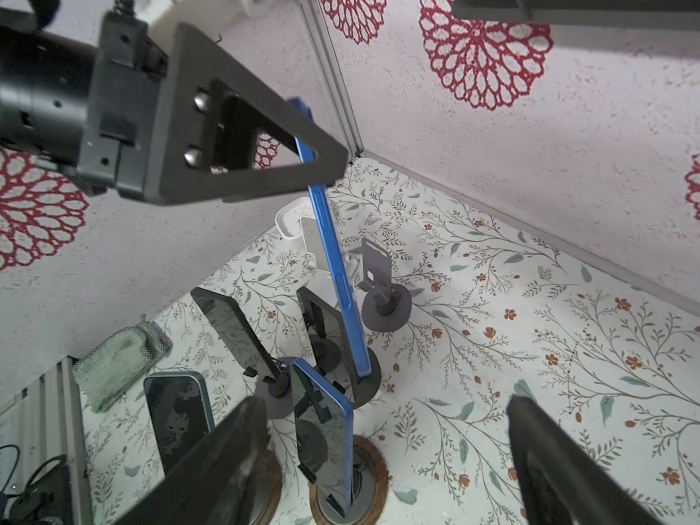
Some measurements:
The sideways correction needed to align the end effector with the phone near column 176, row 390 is 212 mm left.
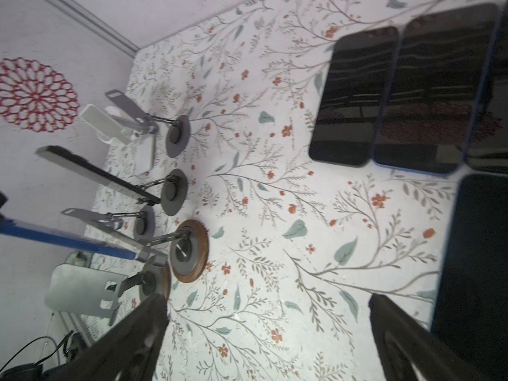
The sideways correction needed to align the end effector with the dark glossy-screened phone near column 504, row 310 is 169 mm right.
